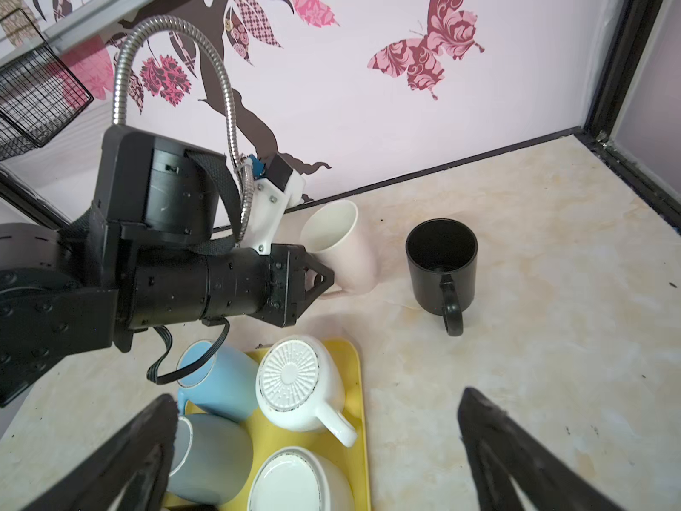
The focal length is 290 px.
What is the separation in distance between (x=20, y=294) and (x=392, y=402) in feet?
1.158

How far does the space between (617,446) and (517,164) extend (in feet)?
1.305

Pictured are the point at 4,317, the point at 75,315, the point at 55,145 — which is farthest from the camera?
the point at 55,145

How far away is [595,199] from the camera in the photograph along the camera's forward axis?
1.463 feet

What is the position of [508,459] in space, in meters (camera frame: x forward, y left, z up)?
(0.077, -0.041, -0.047)

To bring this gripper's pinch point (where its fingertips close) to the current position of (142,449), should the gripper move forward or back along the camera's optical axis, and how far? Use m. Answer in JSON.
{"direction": "back", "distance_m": 0.022}

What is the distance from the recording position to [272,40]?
0.457m

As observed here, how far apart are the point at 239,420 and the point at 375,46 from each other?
0.580 metres

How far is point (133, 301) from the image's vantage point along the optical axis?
0.532 ft

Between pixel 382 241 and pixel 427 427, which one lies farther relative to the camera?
pixel 382 241

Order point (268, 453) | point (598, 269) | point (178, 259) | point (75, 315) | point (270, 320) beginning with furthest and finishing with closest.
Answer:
point (598, 269) > point (268, 453) > point (270, 320) > point (178, 259) > point (75, 315)

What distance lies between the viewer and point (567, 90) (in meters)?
0.525

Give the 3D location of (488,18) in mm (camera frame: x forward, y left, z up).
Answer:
(456, -231, 349)

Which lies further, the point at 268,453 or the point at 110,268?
the point at 268,453

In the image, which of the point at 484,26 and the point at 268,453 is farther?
the point at 484,26

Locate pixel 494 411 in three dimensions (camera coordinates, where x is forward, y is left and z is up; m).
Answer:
(0.084, -0.042, -0.040)

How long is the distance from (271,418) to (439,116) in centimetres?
54.7

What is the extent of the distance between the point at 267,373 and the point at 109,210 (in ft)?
0.782

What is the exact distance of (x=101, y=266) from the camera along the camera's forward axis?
14.7 centimetres

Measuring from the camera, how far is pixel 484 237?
462mm

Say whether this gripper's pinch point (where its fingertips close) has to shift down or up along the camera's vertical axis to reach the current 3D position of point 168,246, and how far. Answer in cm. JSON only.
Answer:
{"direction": "up", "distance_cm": 5.2}

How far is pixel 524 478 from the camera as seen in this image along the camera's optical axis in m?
0.072

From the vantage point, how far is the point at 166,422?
0.282 feet

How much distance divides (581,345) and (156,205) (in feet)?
1.424

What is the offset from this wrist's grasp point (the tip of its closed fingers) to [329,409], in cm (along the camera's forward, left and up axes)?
(20.0, 0.3, -9.9)

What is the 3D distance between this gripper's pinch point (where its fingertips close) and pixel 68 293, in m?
0.134

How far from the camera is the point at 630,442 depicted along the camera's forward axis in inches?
11.52
